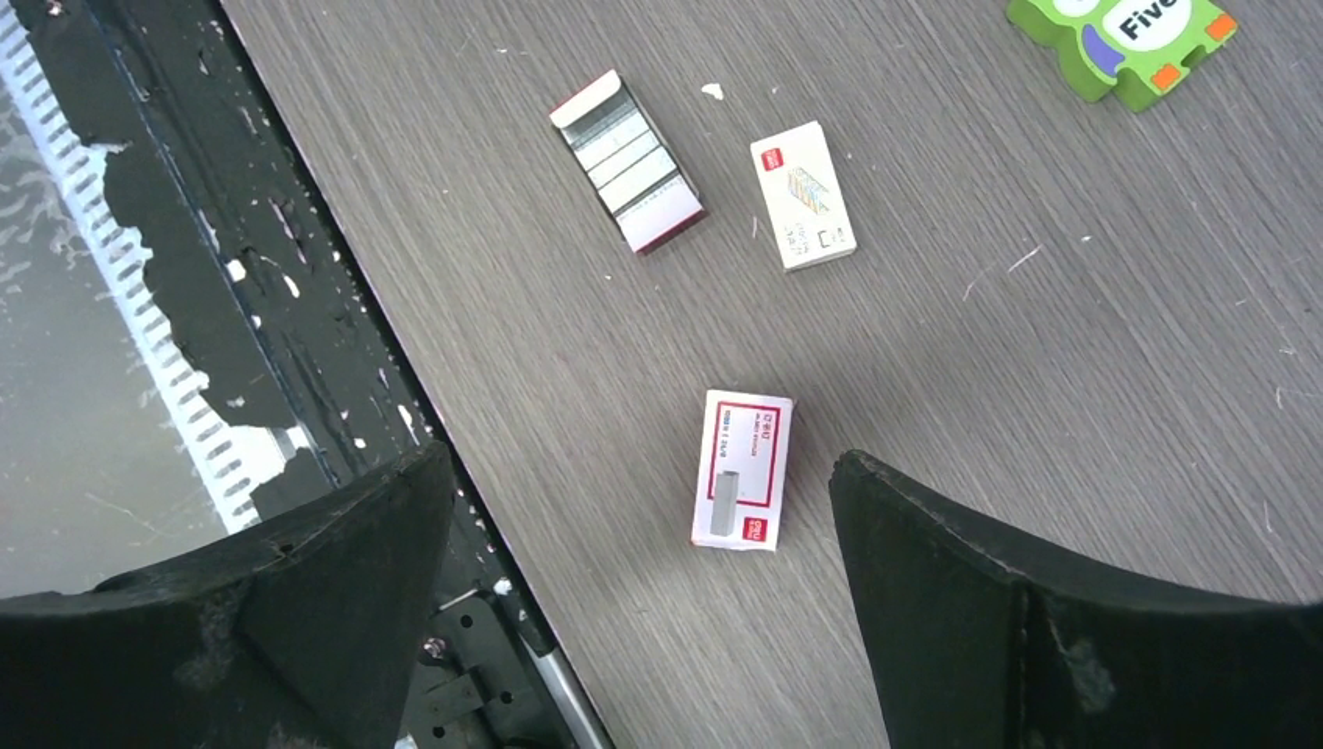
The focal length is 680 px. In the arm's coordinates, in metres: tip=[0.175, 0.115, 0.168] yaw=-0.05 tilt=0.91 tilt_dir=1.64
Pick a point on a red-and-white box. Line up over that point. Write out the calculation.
Red-and-white box: at (746, 420)
Spot straight below the gripper: (698, 432)
Offset right in the image ≈ 0.022 m
Offset up in the image ≈ 0.006 m
Image right, in the arm's axes = (cos(yaw), sin(yaw)) = (cos(-0.05), sin(-0.05)) = (0.999, -0.050)
Image up, in the arm's axes = (-sin(yaw), cos(yaw)) = (0.050, 0.999)
Move = offset right × image right + offset up × image up = 0.022 × (0.999, -0.050) + 0.006 × (0.050, 0.999) = (0.022, 0.005) m
New position = tip + move = (0.175, 0.115) + (0.022, 0.005) = (0.197, 0.120) m
Length of the move = √(0.022² + 0.005²) = 0.023 m
Lined up already (within 0.02 m)? 0.023 ≥ 0.02, so no
